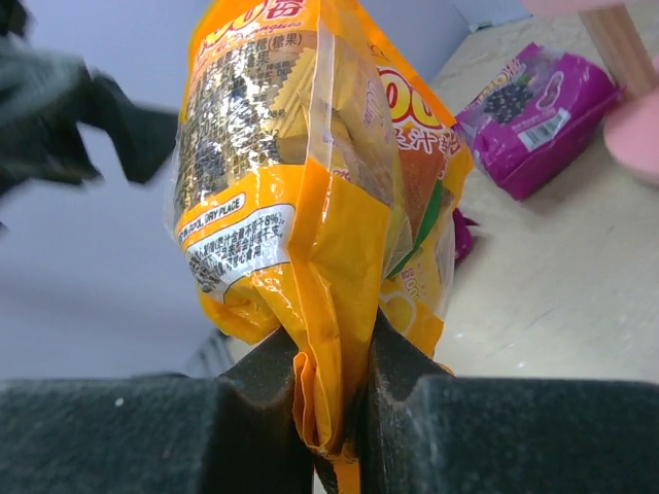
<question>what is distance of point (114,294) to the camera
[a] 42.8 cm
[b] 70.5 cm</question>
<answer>b</answer>
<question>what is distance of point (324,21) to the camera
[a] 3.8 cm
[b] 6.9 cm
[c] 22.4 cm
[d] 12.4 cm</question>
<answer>d</answer>
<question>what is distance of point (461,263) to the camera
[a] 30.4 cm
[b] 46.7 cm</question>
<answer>b</answer>
